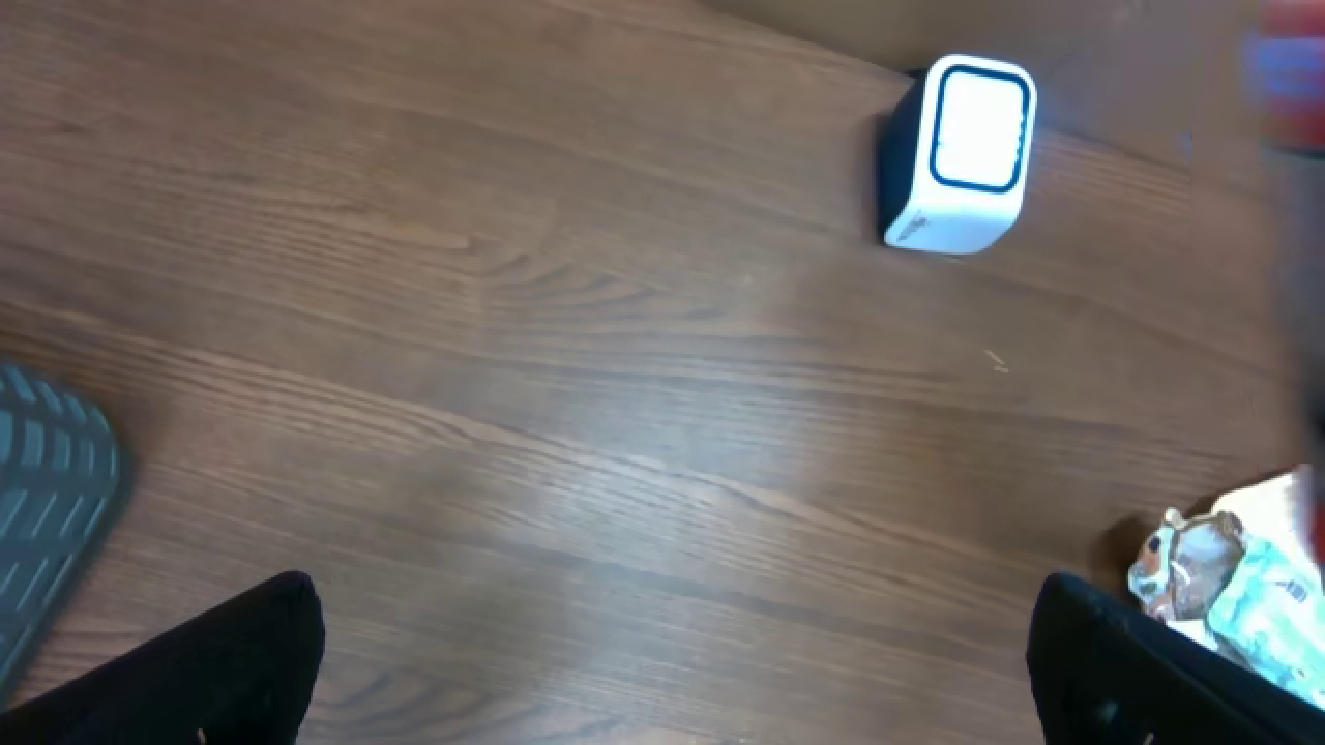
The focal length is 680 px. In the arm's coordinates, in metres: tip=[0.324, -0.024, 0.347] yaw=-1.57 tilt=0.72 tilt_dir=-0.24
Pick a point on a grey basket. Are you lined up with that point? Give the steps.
Grey basket: pixel (52, 487)
Where the gripper would land if lowered straight down: (546, 555)
Gap right in the picture ≈ -0.241 m
Gap up in the picture ≈ 0.030 m
Picture right, in the arm's axes = (cos(yaw), sin(yaw)) = (cos(-1.57), sin(-1.57)) = (0.001, -1.000)
Picture up, in the arm's axes = (-sin(yaw), cos(yaw)) = (1.000, 0.001)
Move = gap right × picture right + gap up × picture up = -0.241 × (0.001, -1.000) + 0.030 × (1.000, 0.001) = (0.030, 0.241) m
New position = tip + move = (0.324, -0.024) + (0.030, 0.241) = (0.354, 0.217) m
Distance to move = √(0.030² + 0.241²) = 0.243 m
Lined up (within 0.02 m)? 0.243 ≥ 0.02, so no
